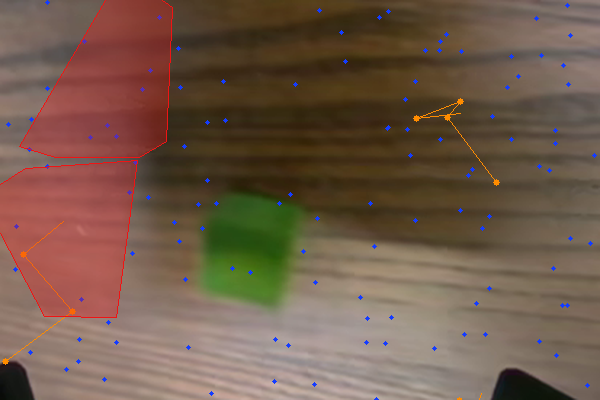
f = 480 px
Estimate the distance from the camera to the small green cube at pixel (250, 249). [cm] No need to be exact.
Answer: 14 centimetres
